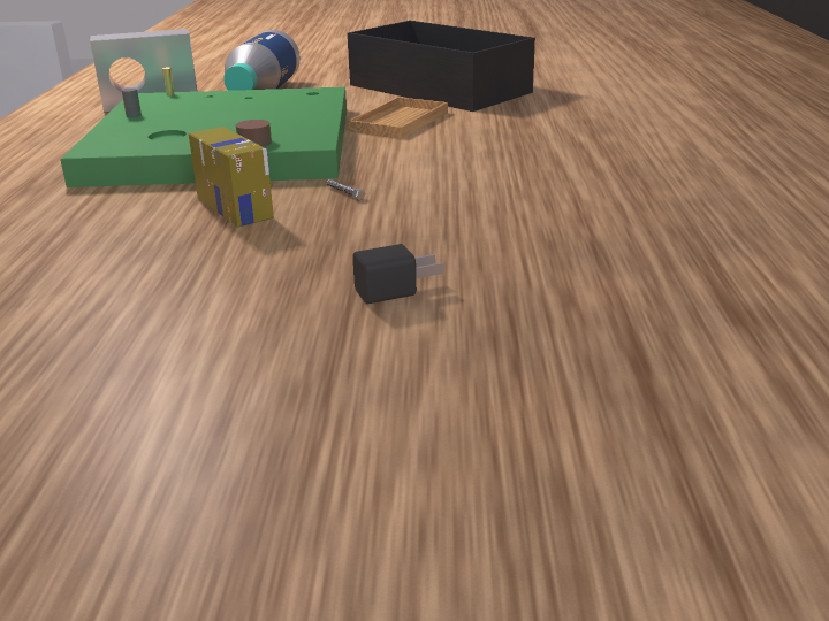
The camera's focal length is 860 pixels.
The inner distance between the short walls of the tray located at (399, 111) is 9cm.
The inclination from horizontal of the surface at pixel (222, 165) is 90 deg.
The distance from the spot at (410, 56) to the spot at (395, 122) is 10cm.
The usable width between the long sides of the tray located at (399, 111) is 5cm.
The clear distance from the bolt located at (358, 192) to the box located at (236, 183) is 6cm.
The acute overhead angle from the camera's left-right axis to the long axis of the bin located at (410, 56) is 44 deg.
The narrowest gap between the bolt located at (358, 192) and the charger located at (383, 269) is 14cm.
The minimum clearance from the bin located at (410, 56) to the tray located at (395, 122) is 2cm.
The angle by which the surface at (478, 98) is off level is 90 deg.
